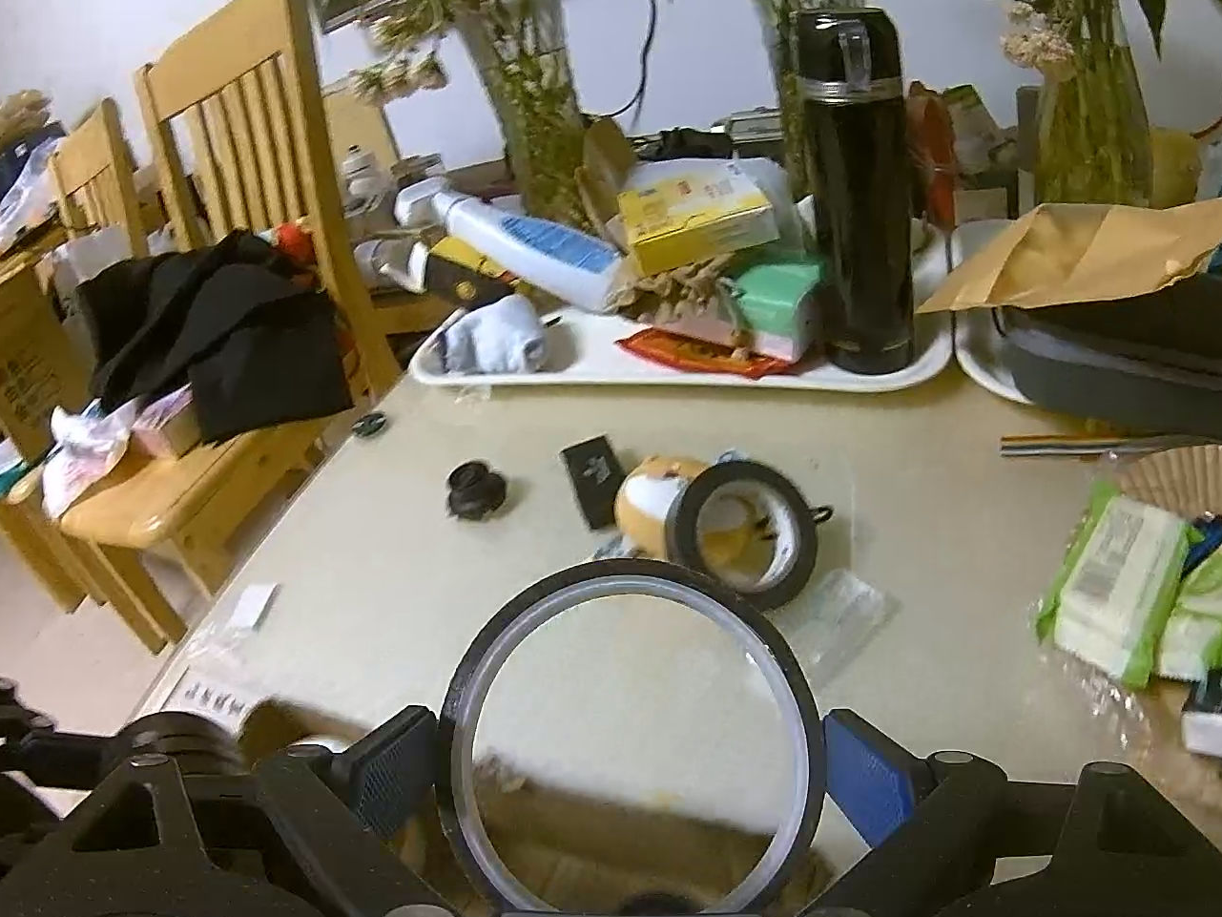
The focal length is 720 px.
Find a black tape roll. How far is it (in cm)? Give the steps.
Pixel: (790, 516)
Edges: (682, 491), (814, 567)
Span in pixels = sqrt((814 - 682)**2 + (567 - 491)**2) = 152 px
Real span ~ 7.2 cm
Depth = focal length * real span / span in pixels = 720 * 7.2 / 152 = 34.1 cm
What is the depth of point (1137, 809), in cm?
7.3
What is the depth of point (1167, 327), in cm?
29.2
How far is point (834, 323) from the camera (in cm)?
44.1
